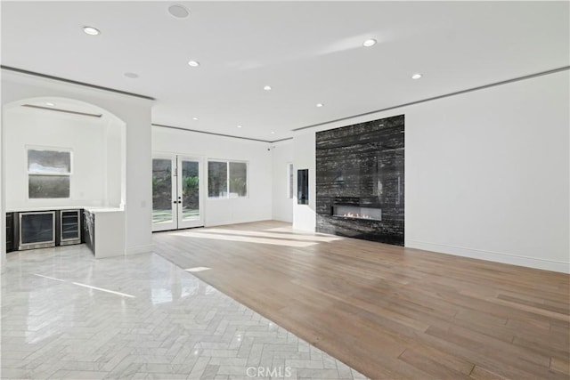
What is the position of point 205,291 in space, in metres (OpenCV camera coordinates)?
(-1.03, 1.31, 3.43)

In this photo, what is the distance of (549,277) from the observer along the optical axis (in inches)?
155

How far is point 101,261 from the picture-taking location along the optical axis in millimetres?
4750

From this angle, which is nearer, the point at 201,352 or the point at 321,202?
the point at 201,352

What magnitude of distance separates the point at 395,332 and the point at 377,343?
0.30 meters

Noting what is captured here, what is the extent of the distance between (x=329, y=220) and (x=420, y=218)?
8.39ft

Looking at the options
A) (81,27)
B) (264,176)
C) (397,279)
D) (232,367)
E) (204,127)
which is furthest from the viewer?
(264,176)

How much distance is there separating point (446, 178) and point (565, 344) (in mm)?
3490

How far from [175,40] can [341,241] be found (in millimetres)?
5316

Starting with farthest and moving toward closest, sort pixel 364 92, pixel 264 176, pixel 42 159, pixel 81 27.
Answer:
pixel 264 176 > pixel 42 159 > pixel 364 92 > pixel 81 27

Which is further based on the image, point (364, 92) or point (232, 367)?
point (364, 92)

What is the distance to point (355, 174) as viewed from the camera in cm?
688

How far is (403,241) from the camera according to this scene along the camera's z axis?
5.92m

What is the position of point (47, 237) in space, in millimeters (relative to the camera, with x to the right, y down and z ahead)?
(-5061, 1006, 5680)

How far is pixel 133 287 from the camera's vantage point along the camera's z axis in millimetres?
3580

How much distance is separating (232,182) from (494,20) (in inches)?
323

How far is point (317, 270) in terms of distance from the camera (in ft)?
14.0

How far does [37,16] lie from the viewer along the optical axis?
8.95 ft

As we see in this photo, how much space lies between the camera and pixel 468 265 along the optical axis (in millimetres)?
4520

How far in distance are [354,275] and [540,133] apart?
3.74m

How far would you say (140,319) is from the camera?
2703 mm

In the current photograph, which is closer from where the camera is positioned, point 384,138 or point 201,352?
point 201,352

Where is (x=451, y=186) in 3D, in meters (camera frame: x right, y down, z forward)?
(3.27, -0.07, 5.24)
